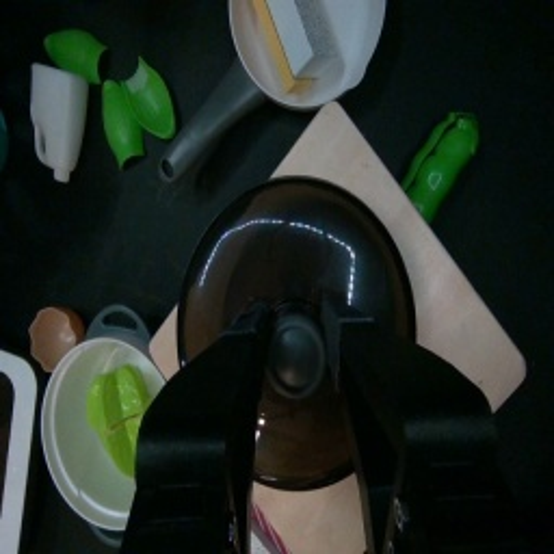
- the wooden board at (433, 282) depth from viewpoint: 17.0 cm
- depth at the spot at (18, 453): 30.0 cm
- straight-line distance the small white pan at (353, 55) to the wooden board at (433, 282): 15.3 cm
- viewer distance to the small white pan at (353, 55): 25.3 cm
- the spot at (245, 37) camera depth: 24.4 cm
